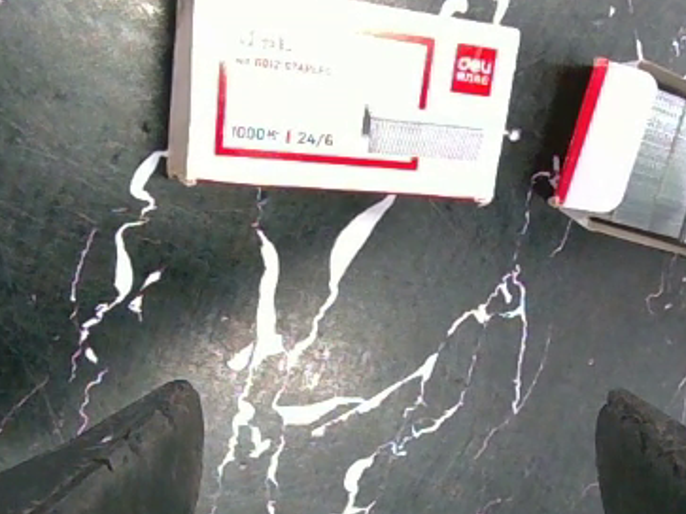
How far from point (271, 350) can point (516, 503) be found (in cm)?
9.1

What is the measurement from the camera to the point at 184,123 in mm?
156

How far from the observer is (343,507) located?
20.4cm

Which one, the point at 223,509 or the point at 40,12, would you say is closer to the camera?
the point at 40,12

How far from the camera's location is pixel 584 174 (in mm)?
190

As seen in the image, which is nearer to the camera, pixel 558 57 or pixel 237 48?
pixel 237 48

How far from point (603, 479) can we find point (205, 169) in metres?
0.09

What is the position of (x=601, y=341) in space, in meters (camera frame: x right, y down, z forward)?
(0.073, 0.024, 0.223)

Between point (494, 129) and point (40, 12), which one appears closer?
point (40, 12)

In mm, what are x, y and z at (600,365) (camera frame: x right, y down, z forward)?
(73, 31, 225)

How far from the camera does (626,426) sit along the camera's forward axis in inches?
4.90

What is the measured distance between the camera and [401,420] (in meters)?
0.20

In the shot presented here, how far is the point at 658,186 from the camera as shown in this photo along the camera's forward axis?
208mm

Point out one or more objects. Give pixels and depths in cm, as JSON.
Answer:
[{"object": "box sleeve", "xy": [341, 91], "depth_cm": 16.2}]

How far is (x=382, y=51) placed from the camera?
163 millimetres

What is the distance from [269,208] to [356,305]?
0.03 m

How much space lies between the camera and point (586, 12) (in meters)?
0.20
